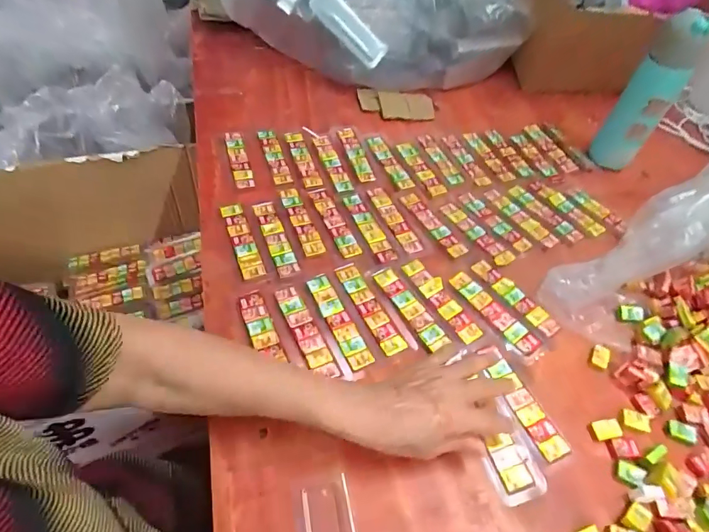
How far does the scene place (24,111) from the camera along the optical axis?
0.962 metres

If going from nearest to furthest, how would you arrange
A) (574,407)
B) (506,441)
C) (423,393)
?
(423,393), (506,441), (574,407)

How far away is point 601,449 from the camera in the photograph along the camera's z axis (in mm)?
416

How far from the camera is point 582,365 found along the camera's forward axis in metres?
0.466

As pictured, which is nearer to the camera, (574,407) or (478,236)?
(574,407)

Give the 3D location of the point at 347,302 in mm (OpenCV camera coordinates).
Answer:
(-7, 41, 482)

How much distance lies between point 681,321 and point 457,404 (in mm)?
313

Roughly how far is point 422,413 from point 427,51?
66.4 cm

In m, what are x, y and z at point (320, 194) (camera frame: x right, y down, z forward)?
(-0.045, -0.096, 0.586)

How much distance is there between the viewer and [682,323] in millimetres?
486

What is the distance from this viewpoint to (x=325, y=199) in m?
0.581

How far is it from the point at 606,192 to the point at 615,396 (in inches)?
14.33

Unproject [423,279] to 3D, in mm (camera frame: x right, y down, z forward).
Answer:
(81, 16, 512)

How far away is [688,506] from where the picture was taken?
1.248ft

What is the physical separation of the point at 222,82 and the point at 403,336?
21.41 inches

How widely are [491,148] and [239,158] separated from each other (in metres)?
0.388

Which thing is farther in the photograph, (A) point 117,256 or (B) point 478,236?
(A) point 117,256

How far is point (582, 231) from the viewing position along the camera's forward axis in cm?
59.3

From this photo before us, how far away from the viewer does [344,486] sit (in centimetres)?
37.1

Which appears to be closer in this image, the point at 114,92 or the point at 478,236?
the point at 478,236

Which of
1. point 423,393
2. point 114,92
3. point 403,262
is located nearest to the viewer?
point 423,393

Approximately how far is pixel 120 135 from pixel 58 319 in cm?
83.4

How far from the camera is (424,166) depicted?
644mm
